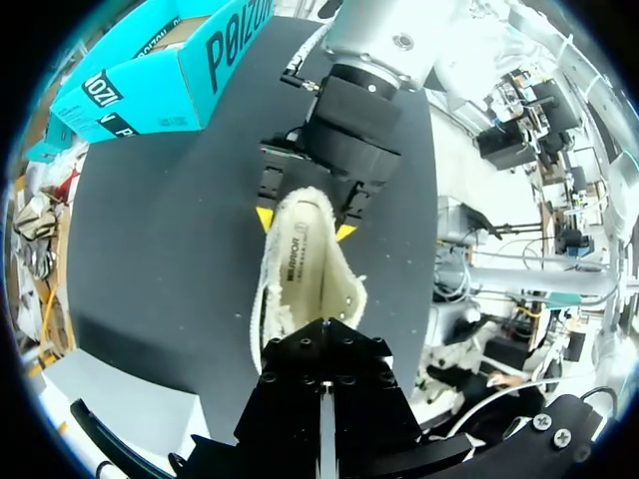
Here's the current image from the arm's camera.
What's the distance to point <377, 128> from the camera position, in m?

About 0.144 metres.

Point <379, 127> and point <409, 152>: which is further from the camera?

Point <409, 152>.

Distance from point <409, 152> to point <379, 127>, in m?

About 0.247 metres.

